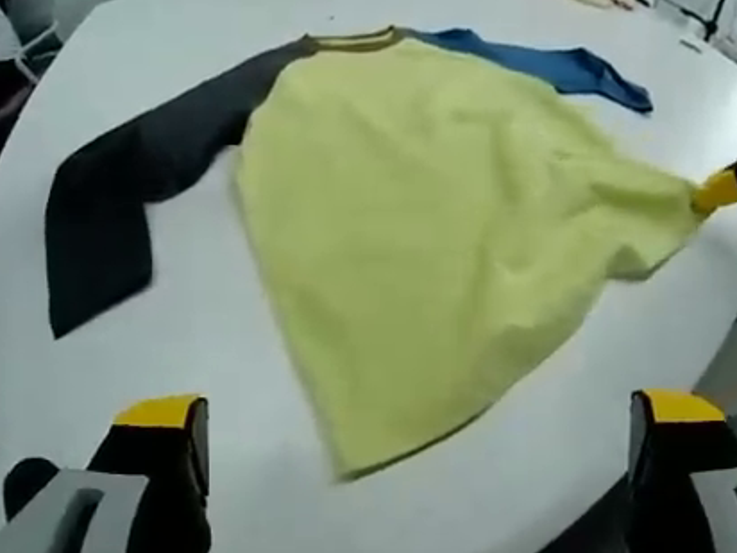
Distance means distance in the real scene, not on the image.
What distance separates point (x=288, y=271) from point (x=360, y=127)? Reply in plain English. I get 14.3cm.
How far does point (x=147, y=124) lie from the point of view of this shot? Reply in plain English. I'd estimate 27.8cm.
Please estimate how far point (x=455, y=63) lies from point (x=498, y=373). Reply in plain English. Roughly 35.0cm.
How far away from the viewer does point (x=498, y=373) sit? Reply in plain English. Depth: 18.6cm.
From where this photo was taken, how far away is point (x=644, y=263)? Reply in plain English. Looks like 22.7cm.
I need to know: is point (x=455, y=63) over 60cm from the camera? no
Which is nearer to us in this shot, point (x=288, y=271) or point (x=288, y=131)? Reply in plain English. Point (x=288, y=271) is closer.
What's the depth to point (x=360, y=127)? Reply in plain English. 29.0cm.
